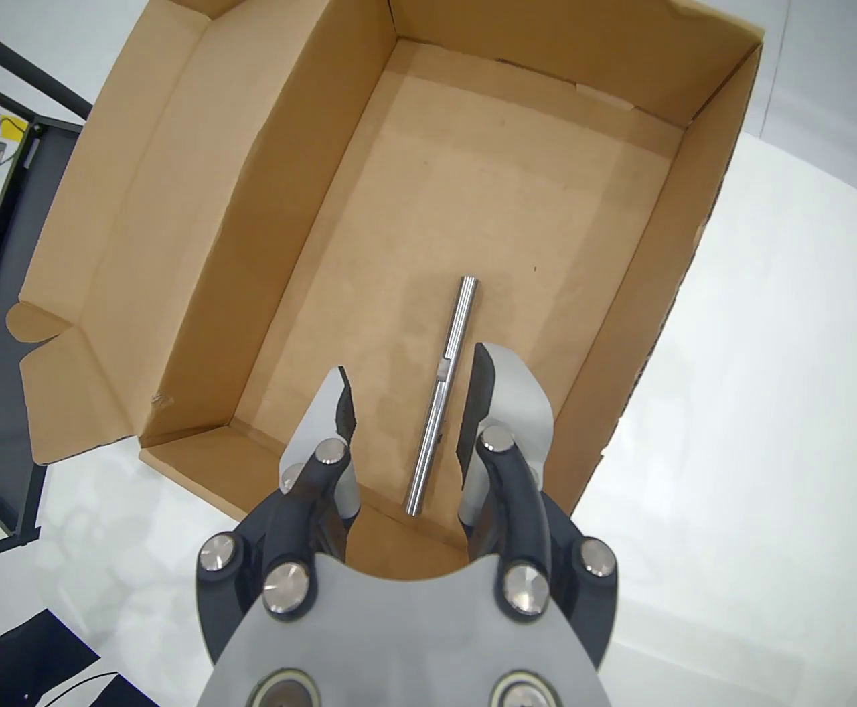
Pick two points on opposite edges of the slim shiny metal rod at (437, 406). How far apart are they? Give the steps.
Physical size ≈ 15.1 cm
Opposite edges: (411, 515), (469, 276)
Size in pixels = √((469 - 411)² + (515 - 276)²) = 246 px
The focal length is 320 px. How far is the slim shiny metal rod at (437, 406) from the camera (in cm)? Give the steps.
Depth = focal length × physical size / size in pixels = 320 × 15.1 / 246 = 19.6 cm
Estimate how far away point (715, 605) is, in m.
0.184
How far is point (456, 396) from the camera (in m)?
0.211
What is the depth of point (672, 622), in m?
0.188
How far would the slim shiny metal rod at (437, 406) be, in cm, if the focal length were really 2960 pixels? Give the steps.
Depth = focal length × physical size / size in pixels = 2960 × 15.1 / 246 = 181.7 cm
